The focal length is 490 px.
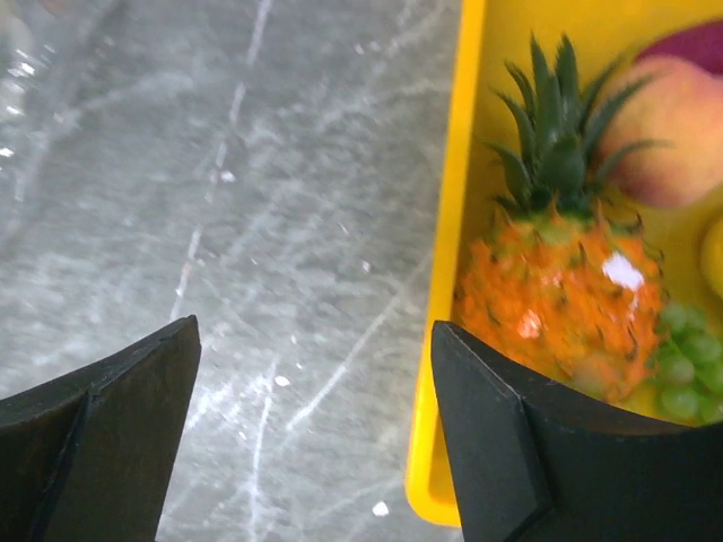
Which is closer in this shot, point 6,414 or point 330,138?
point 6,414

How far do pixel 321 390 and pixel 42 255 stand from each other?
217 millimetres

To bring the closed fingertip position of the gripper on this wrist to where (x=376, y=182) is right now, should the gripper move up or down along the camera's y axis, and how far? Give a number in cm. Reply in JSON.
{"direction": "up", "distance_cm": 7.7}

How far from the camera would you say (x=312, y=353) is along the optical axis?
0.326 m

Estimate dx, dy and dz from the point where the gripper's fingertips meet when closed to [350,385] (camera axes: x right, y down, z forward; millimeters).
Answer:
(7, 58, 177)

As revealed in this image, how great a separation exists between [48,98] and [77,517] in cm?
34.8

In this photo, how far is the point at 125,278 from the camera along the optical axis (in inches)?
12.95

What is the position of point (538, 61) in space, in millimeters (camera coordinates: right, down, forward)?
(91, -109, 257)

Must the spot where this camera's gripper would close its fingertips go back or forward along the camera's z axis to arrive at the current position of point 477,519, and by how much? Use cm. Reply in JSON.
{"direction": "back", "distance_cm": 4.4}

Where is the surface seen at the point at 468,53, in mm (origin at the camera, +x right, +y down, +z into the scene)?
(56, -115, 261)

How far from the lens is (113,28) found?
329 mm

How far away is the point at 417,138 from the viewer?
0.324m

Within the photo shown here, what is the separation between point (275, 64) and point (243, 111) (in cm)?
3.8

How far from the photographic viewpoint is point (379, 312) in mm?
325

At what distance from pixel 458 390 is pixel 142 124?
0.991 ft

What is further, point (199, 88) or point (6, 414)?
point (199, 88)

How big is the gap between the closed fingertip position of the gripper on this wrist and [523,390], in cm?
7.3

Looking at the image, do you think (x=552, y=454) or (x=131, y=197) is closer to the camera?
(x=552, y=454)

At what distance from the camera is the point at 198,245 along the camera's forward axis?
12.90 inches

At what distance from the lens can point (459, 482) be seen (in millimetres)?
118

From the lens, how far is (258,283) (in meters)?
0.327

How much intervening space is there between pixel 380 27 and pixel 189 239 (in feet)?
0.628

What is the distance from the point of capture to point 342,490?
32.6 cm

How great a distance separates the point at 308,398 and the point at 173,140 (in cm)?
19.8

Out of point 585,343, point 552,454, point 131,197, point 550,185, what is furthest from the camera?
point 131,197

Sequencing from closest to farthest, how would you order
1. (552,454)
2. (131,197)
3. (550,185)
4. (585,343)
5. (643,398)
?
1. (552,454)
2. (585,343)
3. (550,185)
4. (643,398)
5. (131,197)

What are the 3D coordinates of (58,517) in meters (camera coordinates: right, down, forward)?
(-0.046, 0.037, 0.071)
